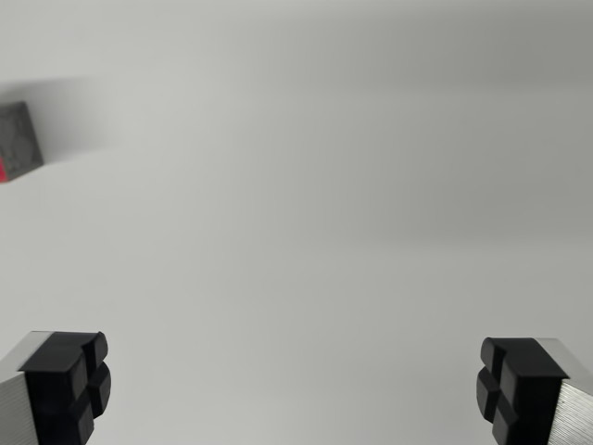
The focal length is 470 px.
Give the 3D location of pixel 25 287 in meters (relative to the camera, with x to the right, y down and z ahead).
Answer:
(-0.252, 0.058, 0.428)

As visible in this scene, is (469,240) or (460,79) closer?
(460,79)

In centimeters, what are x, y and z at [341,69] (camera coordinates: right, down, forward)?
(2.9, -12.0, 36.5)

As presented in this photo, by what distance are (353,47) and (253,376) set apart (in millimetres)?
314

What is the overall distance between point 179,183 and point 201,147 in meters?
0.036

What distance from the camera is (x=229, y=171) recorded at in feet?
1.285

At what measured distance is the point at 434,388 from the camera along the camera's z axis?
0.466m

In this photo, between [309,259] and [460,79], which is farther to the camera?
[309,259]

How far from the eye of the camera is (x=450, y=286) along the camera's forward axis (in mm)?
429

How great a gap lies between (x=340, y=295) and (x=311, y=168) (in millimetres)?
122

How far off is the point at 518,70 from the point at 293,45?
17.5cm

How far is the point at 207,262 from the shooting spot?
16.55 inches

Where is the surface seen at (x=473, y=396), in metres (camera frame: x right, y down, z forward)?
(0.167, 0.171, 0.467)

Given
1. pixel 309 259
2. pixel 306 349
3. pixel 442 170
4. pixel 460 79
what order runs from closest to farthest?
pixel 460 79 < pixel 442 170 < pixel 309 259 < pixel 306 349

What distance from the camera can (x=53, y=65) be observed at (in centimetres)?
36.4

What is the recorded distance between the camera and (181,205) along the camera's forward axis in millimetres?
402

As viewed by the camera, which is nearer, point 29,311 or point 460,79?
point 460,79

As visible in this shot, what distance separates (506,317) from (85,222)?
388 mm

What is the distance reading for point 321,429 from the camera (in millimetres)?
482

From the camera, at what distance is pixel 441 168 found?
39.1 cm

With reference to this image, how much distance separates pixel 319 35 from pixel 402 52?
65 millimetres

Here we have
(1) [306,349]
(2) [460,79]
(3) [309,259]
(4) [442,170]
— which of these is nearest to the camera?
(2) [460,79]

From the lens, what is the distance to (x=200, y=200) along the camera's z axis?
401 millimetres
